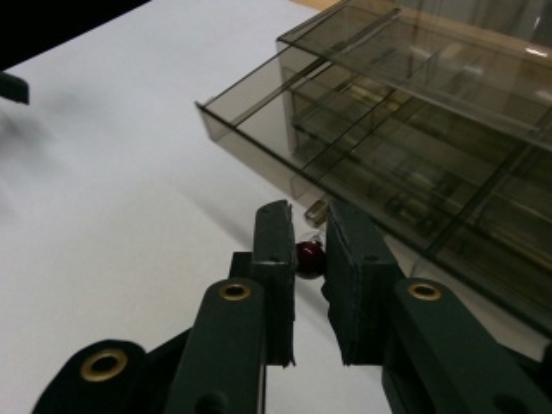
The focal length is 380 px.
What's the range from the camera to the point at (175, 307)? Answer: 246 mm
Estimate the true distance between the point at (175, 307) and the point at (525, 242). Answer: 212 mm
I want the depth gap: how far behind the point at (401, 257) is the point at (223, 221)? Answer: 133 mm
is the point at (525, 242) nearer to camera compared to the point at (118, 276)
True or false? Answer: true
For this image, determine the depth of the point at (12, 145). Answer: 382 mm
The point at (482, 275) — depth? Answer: 226 mm
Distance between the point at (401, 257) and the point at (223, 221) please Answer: 161 mm
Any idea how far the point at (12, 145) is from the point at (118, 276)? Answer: 225 mm
